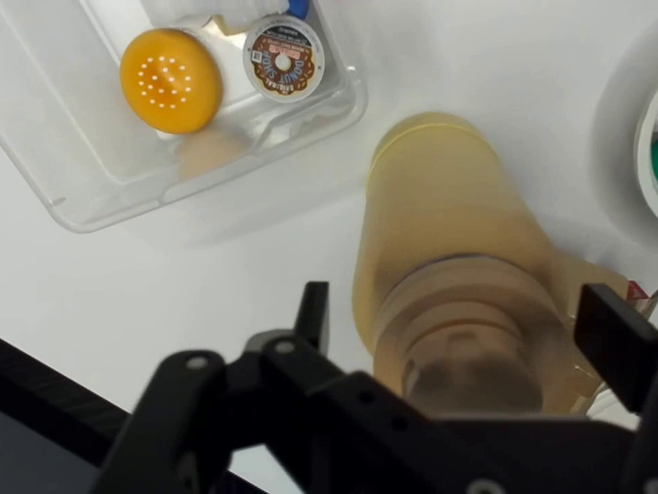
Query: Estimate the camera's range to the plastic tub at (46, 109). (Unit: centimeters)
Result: 32.1 centimeters
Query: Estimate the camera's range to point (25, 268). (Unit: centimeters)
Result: 47.1 centimeters
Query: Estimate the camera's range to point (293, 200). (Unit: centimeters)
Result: 41.0 centimeters
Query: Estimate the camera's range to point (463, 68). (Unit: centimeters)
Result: 35.2 centimeters
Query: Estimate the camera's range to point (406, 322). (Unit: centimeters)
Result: 17.5 centimeters
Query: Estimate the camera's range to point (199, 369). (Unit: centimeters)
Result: 10.9 centimeters
